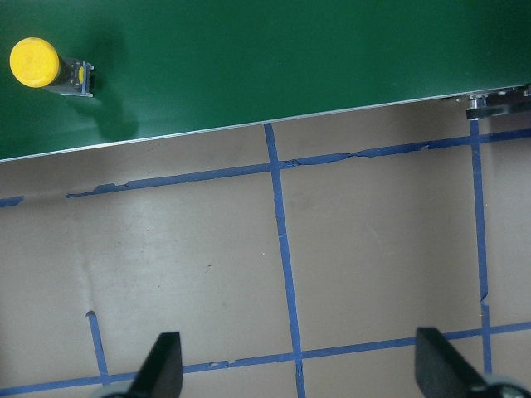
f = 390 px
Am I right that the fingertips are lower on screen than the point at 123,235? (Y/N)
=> Y
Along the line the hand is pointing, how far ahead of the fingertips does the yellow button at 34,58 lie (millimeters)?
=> Roughly 161 mm
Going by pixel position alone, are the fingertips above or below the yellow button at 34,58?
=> Below
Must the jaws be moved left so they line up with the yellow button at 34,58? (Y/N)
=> Y
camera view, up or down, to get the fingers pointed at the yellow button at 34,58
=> Up
